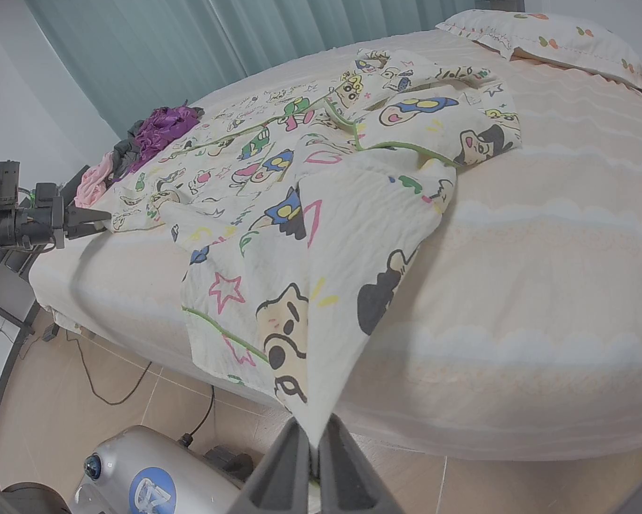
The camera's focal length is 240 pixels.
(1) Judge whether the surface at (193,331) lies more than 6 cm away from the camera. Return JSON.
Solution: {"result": true}
